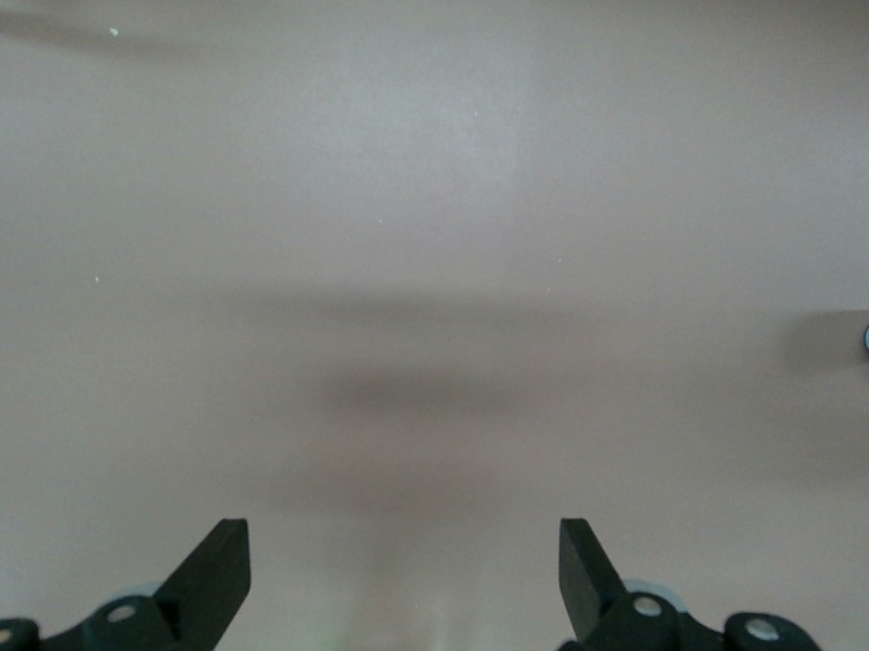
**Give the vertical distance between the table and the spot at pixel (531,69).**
about 0mm

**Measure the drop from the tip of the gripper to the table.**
about 427mm

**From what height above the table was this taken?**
about 569mm

